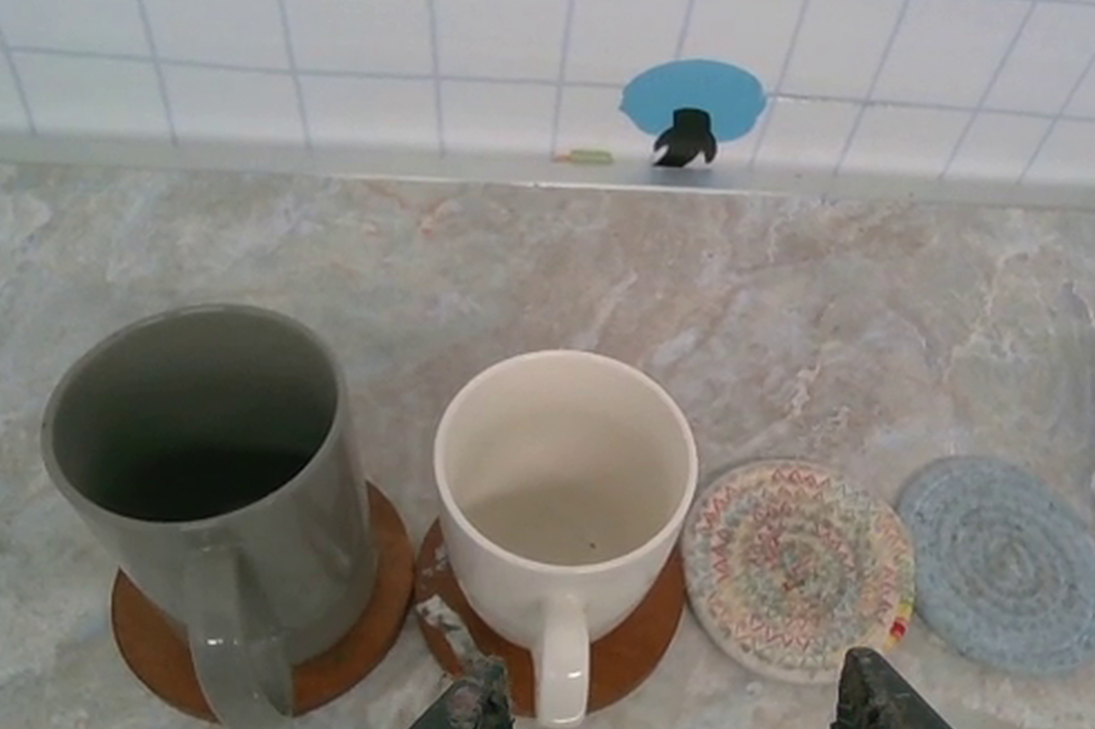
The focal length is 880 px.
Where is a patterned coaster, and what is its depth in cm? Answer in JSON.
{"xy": [795, 560], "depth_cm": 38.5}
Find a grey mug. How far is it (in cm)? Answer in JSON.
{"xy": [197, 438], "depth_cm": 30.1}
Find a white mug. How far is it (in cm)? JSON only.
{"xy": [563, 455], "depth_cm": 32.8}
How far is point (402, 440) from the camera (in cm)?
39.9
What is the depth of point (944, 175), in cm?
61.4
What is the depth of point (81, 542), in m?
0.347
